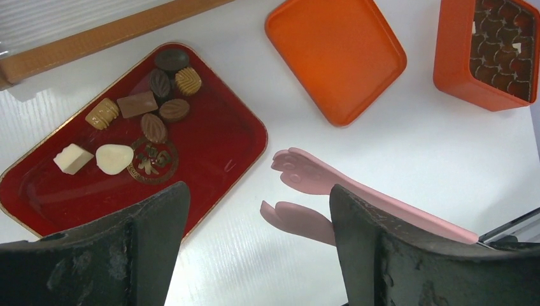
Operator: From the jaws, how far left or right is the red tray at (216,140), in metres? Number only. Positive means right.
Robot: -0.060
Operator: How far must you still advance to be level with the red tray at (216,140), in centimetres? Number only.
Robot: 14.5
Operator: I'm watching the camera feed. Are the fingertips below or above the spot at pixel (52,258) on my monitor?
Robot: above
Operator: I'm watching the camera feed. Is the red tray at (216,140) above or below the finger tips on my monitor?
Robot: above
